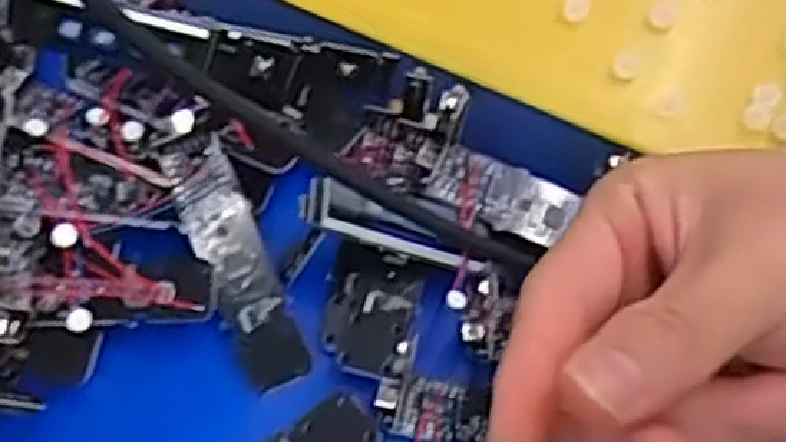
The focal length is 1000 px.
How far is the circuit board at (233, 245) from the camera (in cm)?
28.5
